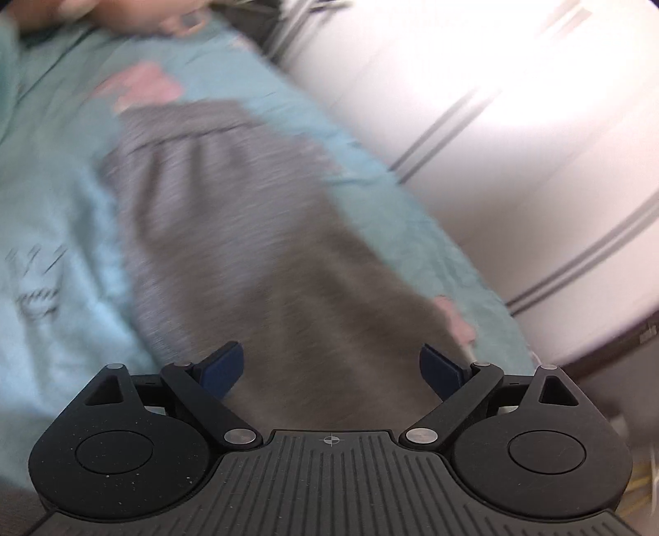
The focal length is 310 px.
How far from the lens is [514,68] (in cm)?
88.4

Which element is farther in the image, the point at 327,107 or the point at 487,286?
the point at 327,107

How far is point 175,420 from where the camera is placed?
0.203 ft

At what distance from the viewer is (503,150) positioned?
3.533ft

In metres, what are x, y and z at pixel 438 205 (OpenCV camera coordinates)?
(0.475, -0.310, 1.312)

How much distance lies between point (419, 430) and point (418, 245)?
0.400 metres

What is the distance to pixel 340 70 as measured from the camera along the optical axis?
1181 mm

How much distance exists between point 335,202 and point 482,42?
121.3 centimetres

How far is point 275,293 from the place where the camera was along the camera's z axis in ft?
0.715

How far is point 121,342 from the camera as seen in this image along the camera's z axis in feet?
0.501

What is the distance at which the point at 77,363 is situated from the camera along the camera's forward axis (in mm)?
129

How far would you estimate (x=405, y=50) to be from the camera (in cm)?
102.9

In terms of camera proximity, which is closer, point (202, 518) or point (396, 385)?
point (202, 518)

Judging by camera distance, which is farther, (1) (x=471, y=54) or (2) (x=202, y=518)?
(1) (x=471, y=54)

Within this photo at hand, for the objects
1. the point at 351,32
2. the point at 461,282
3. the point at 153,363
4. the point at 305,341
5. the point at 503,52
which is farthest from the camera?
the point at 351,32

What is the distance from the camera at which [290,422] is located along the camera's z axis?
183mm

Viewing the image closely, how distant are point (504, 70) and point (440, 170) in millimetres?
548

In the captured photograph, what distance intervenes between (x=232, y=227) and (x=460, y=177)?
48.30 inches

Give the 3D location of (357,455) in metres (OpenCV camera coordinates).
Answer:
(0.005, 0.037, 0.056)

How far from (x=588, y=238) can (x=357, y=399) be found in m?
1.427

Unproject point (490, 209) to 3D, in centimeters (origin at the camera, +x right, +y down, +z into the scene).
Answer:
(69.2, -28.5, 121.3)

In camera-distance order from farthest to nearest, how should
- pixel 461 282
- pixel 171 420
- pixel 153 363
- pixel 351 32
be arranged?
pixel 351 32, pixel 461 282, pixel 153 363, pixel 171 420

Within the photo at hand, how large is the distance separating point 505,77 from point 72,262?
1.412 meters
